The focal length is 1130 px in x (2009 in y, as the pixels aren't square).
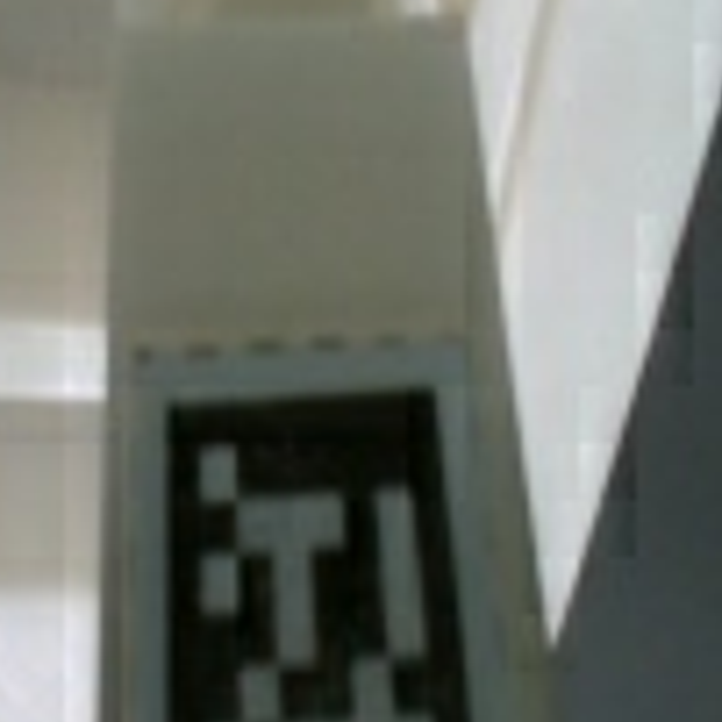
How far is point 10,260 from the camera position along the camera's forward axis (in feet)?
0.415

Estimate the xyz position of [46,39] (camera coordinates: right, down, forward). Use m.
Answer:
(-0.039, -0.023, 0.137)

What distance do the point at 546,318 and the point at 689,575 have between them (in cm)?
8.6

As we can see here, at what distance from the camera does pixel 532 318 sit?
13.3cm

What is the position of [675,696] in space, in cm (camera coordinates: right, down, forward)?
(5.9, 3.6, 22.2)

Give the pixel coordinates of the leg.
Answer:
[310, 389]

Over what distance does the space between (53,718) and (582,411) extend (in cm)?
7.0

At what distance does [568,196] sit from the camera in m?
0.127

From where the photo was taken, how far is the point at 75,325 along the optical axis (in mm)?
125

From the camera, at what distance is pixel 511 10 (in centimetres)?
11.7

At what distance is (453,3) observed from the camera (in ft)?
0.399

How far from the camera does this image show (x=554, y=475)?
0.474 feet

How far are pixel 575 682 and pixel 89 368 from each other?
0.382 feet

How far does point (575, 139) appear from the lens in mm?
124
